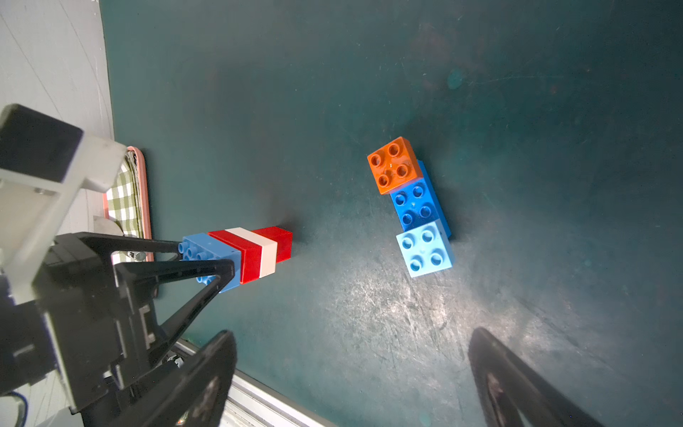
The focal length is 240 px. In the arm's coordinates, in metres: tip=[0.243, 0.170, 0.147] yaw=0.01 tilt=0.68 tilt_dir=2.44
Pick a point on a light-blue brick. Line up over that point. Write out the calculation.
Light-blue brick: pixel (425, 248)
Going straight down, the gripper lands at: (414, 279)
Gap right in the image ~ 0.007 m
Gap up in the image ~ 0.022 m
Image right, in the arm's axes = (cos(yaw), sin(yaw)) = (cos(0.01), sin(0.01)) = (1.000, 0.010)
Image up, in the arm's axes = (-sin(yaw), cos(yaw)) = (-0.010, 1.000)
Move = gap right * image right + gap up * image up = 0.007 * (1.000, 0.010) + 0.022 * (-0.010, 1.000) = (0.007, 0.022) m
New position = tip + move = (0.243, 0.170) + (0.007, 0.022) = (0.250, 0.192) m
Distance to move = sqrt(0.007**2 + 0.022**2) = 0.023 m
Lined up before moving (within 0.02 m)? 0.023 >= 0.02, so no
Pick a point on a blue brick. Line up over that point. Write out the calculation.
Blue brick: pixel (414, 205)
Going straight down, the gripper lands at: (414, 279)
Gap right in the image ~ -0.005 m
Gap up in the image ~ 0.051 m
Image right, in the arm's axes = (cos(yaw), sin(yaw)) = (cos(0.01), sin(0.01)) = (1.000, 0.010)
Image up, in the arm's axes = (-sin(yaw), cos(yaw)) = (-0.010, 1.000)
Move = gap right * image right + gap up * image up = -0.005 * (1.000, 0.010) + 0.051 * (-0.010, 1.000) = (-0.006, 0.051) m
New position = tip + move = (0.243, 0.170) + (-0.006, 0.051) = (0.237, 0.221) m
Distance to move = sqrt((-0.006)**2 + 0.051**2) = 0.051 m
Lined up before moving (within 0.02 m)? 0.051 >= 0.02, so no
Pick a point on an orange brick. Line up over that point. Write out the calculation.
Orange brick: pixel (395, 164)
Going straight down, the gripper lands at: (414, 279)
Gap right in the image ~ -0.015 m
Gap up in the image ~ 0.080 m
Image right, in the arm's axes = (cos(yaw), sin(yaw)) = (cos(0.01), sin(0.01)) = (1.000, 0.010)
Image up, in the arm's axes = (-sin(yaw), cos(yaw)) = (-0.010, 1.000)
Move = gap right * image right + gap up * image up = -0.015 * (1.000, 0.010) + 0.080 * (-0.010, 1.000) = (-0.016, 0.080) m
New position = tip + move = (0.243, 0.170) + (-0.016, 0.080) = (0.227, 0.250) m
Distance to move = sqrt((-0.016)**2 + 0.080**2) = 0.082 m
Lined up before moving (within 0.02 m)? 0.082 >= 0.02, so no
